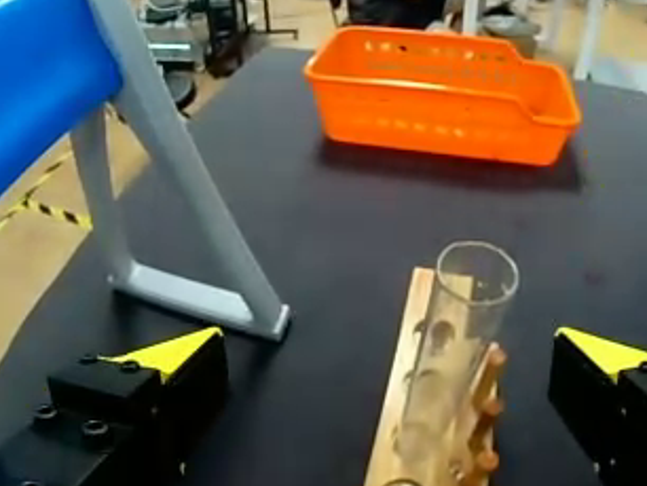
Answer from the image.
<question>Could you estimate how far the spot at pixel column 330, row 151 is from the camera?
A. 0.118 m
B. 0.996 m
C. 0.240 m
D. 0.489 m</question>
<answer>D. 0.489 m</answer>
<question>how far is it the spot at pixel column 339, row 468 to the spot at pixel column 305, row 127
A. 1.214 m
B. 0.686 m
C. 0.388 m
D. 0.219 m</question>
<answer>C. 0.388 m</answer>
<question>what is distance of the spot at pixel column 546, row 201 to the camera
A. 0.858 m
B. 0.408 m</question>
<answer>B. 0.408 m</answer>
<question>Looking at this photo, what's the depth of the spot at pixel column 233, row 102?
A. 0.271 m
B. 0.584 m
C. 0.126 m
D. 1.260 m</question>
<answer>B. 0.584 m</answer>
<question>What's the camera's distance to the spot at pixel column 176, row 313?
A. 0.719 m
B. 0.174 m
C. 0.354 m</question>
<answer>C. 0.354 m</answer>
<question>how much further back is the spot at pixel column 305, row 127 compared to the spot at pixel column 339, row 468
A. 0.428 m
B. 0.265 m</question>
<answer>B. 0.265 m</answer>
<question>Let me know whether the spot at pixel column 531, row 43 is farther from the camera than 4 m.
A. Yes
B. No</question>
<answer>B. No</answer>
